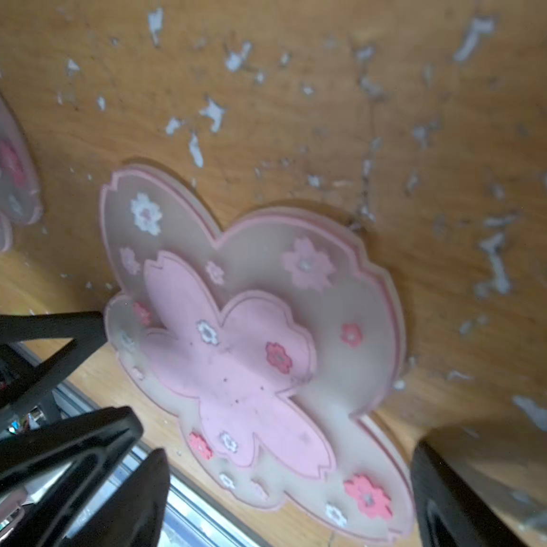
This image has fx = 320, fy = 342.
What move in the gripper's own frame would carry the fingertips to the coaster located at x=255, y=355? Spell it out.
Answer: Left one centimetre; up two centimetres; forward three centimetres.
